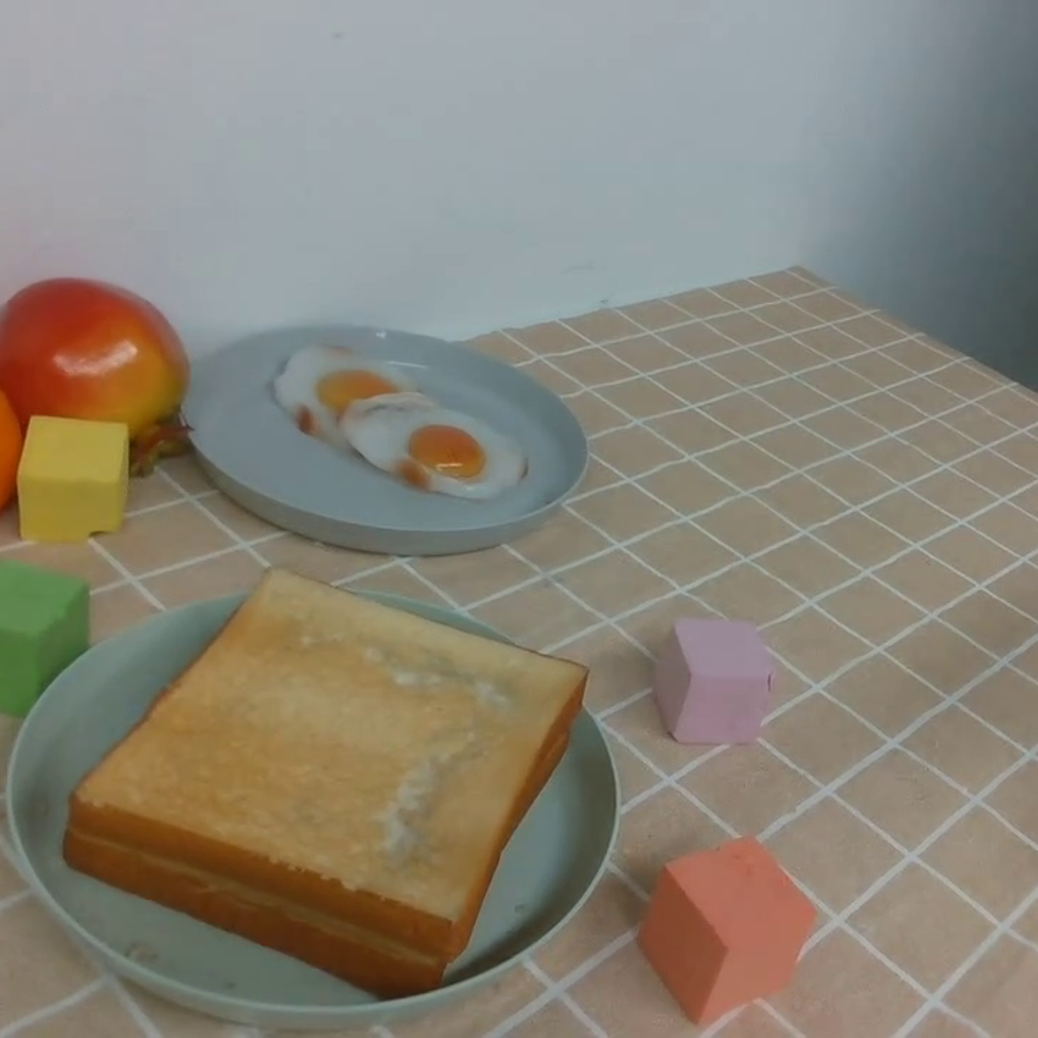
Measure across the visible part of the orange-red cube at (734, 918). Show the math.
True size ≈ 5.0 cm
Endpoints: (657, 972), (791, 880)
Size in pixels = √((791 − 657)² + (972 − 880)²) = 163 px
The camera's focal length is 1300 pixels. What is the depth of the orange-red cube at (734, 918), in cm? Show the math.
Depth = focal length × true size ÷ size in pixels = 1300 × 5.0 ÷ 163 = 39.9 cm
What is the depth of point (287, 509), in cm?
54.2
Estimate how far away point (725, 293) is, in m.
0.905
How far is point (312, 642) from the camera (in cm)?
42.5
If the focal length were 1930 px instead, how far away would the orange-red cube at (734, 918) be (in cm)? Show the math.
Depth = focal length × true size ÷ size in pixels = 1930 × 5.0 ÷ 163 = 59.2 cm
